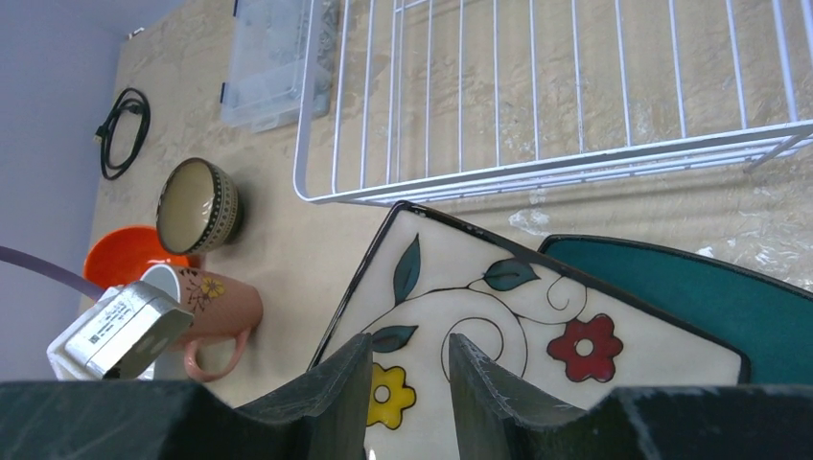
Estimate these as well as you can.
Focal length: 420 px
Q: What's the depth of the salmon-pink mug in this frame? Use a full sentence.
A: Seen from the camera, the salmon-pink mug lies at a depth of 40.2 centimeters.
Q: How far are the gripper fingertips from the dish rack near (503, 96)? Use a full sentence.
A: The gap between the jaw tips and the dish rack is about 26.7 centimeters.
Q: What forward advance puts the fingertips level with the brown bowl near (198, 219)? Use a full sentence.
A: The along-axis distance from the fingertips to the brown bowl near (198, 219) works out to 25.9 centimeters.
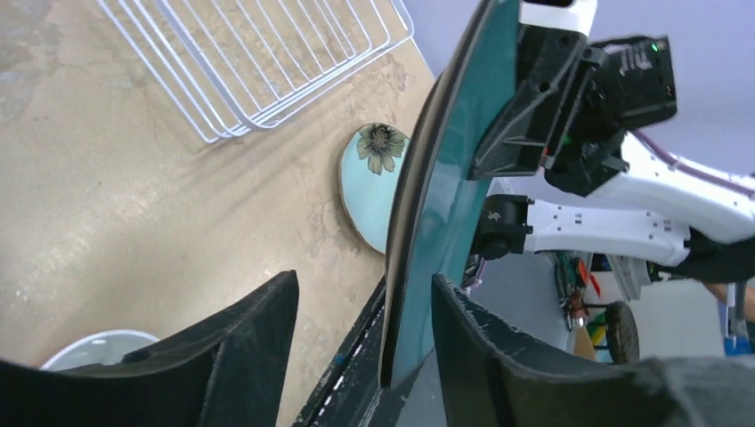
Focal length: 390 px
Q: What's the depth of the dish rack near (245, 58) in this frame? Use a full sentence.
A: Seen from the camera, the dish rack lies at a depth of 44.2 centimeters.
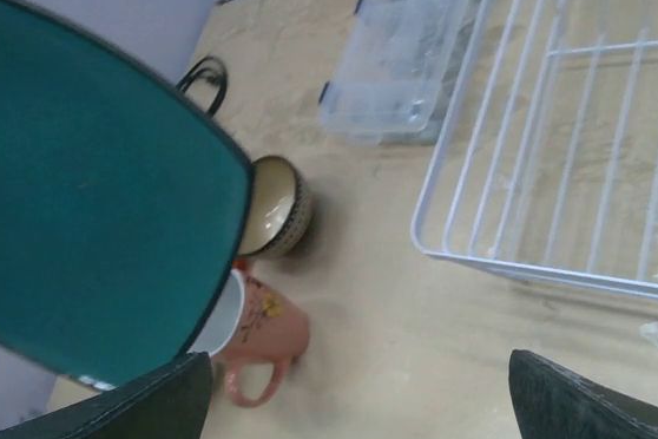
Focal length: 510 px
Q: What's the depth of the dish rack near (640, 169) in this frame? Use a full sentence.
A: Seen from the camera, the dish rack near (640, 169) lies at a depth of 37.4 centimeters.
